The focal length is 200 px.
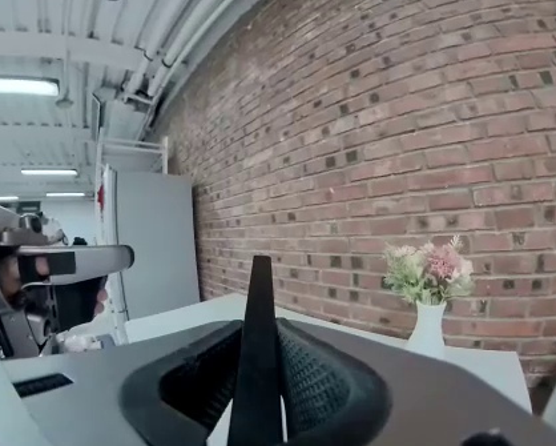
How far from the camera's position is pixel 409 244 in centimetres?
56.2

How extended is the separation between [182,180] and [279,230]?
0.857 metres

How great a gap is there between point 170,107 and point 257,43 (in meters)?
1.437

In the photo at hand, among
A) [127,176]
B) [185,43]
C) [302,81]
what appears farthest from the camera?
[185,43]

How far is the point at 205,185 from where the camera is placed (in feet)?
4.413

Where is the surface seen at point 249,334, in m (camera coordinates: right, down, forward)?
(-0.014, 0.060, 0.099)

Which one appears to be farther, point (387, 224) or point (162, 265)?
point (162, 265)

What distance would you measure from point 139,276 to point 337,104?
1.355 metres

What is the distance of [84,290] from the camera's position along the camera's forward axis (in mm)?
153

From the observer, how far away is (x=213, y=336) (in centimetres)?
8.6

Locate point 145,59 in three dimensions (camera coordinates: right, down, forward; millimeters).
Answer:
(-1078, -1379, 1200)

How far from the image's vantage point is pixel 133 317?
3.214 feet

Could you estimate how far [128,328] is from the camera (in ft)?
2.147

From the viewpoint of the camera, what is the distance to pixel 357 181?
0.665 meters

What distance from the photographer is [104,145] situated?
1.320 metres

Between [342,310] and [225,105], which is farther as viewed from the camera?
[225,105]

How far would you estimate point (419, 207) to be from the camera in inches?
21.26

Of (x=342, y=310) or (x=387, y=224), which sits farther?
(x=342, y=310)

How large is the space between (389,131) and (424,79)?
0.210 m

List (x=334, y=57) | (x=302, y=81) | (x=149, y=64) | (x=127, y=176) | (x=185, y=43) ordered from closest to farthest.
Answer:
(x=334, y=57) < (x=302, y=81) < (x=127, y=176) < (x=185, y=43) < (x=149, y=64)

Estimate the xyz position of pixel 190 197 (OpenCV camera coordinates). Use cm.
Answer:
(-61.7, -18.0, 135.0)

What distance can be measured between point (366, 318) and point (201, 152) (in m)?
1.420

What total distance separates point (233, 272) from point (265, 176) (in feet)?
1.934
